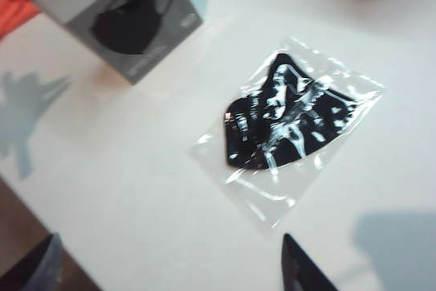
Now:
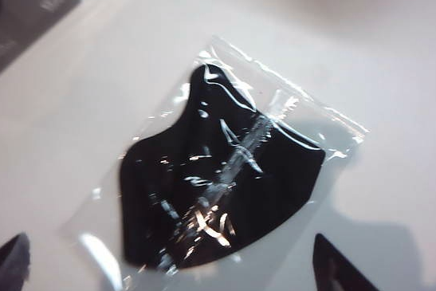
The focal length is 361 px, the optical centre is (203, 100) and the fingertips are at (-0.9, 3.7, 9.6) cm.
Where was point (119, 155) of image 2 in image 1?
[224, 108]
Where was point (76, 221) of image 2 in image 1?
[198, 146]
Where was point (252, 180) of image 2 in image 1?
[306, 120]
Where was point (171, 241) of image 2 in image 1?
[255, 155]
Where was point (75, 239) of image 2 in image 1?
[197, 156]
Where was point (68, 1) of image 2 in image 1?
[196, 22]
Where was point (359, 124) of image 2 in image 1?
[382, 85]
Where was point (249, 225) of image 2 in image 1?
[304, 145]
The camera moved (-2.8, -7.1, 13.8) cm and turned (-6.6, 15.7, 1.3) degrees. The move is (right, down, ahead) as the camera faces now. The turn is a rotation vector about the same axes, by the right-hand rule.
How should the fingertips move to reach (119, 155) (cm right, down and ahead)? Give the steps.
Match in image 1: (224, 108)
Lens distortion: small
Corrected for the turn = (224, 108) rotated by (6.6, -15.7, -1.3) degrees = (123, 66)
Shift in y = 66 - 155 = -89 px
Pixels from centre = 66 - 100 = -34 px
Depth = (focal length * move down - pixels from centre * move ahead) / shift = (361 * (-7.1) - (-34) * 13.8) / (-89) = (-2563.1 - (-469.2)) / (-89) = -2093.9 / (-89) = 23.5 cm
Right of the camera = (x - centre x) * depth / focal length = (119 - 203) * 23.5 / 361 = -5.5 cm
Down from the camera = (y - centre y) * depth / focal length = (155 - 100) * 23.5 / 361 = 3.6 cm
From the fingertips = (right, down, depth) - fingertips = (-5.5, 3.6, 23.5) - (-0.9, 3.7, 9.6) = (-4.6, -0.1, 13.9) cm
Would closing now pinch that exact spot? no
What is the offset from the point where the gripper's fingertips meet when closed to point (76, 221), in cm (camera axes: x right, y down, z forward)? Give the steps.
Match in image 1: (198, 146)
Lens distortion: small
Corrected for the turn = (198, 146) rotated by (6.6, -15.7, -1.3) degrees = (97, 106)
Shift in y = 106 - 221 = -115 px
Pixels from centre = 106 - 100 = 6 px
Depth = (focal length * move down - pixels from centre * move ahead) / shift = (361 * (-7.1) - 6 * 13.8) / (-115) = (-2563.1 - 82.8) / (-115) = -2645.9 / (-115) = 23.0 cm
Right of the camera = (x - centre x) * depth / focal length = (76 - 203) * 23.0 / 361 = -8.1 cm
Down from the camera = (y - centre y) * depth / focal length = (221 - 100) * 23.0 / 361 = 7.7 cm
From the fingertips = (right, down, depth) - fingertips = (-8.1, 7.7, 23.0) - (-0.9, 3.7, 9.6) = (-7.2, 4.0, 13.4) cm
Would closing now pinch that exact spot? no
